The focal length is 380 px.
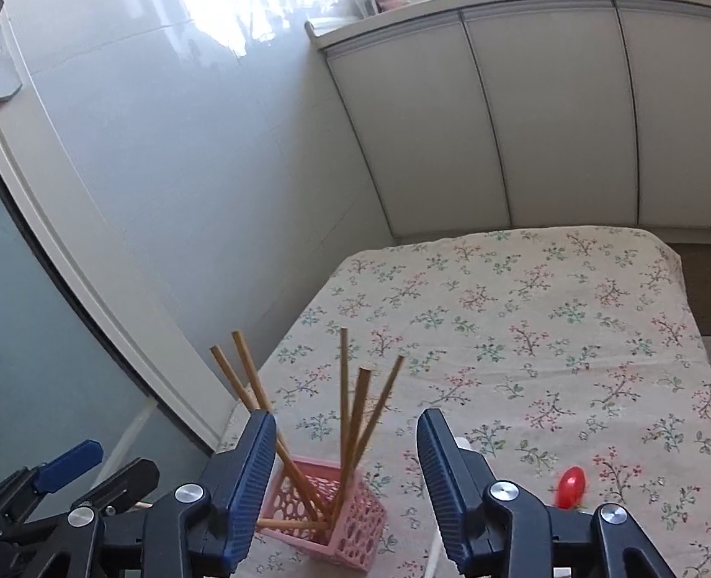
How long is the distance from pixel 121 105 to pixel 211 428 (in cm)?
50.5

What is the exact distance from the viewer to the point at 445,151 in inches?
39.50

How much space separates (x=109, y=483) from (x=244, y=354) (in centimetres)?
16.7

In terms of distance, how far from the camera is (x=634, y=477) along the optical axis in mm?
252

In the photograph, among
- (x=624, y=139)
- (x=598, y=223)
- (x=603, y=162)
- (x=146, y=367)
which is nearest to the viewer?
(x=146, y=367)

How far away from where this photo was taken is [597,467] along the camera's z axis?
280 mm

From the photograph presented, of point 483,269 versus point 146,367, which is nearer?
point 146,367

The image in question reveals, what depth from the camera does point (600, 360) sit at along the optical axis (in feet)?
1.226

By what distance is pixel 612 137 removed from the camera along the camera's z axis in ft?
2.510

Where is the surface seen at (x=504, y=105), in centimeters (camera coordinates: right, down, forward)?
(38.3, -47.9, 85.0)

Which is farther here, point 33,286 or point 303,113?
point 303,113

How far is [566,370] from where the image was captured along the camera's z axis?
38.5 cm

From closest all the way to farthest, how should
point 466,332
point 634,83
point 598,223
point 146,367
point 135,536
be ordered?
point 135,536 → point 146,367 → point 466,332 → point 634,83 → point 598,223

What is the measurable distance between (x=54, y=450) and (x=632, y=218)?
1.309m

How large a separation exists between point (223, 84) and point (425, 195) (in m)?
0.682

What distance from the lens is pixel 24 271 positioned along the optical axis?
0.272 metres

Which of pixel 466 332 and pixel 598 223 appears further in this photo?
pixel 598 223

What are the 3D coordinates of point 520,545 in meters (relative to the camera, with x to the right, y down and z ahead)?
(0.033, 0.049, 0.057)

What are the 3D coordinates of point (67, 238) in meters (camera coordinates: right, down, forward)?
(-0.290, -0.059, 0.302)

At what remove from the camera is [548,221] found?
1.002 meters

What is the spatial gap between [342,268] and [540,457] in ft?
1.625

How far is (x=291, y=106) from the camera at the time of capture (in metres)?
0.823

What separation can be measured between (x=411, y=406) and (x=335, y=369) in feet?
0.429
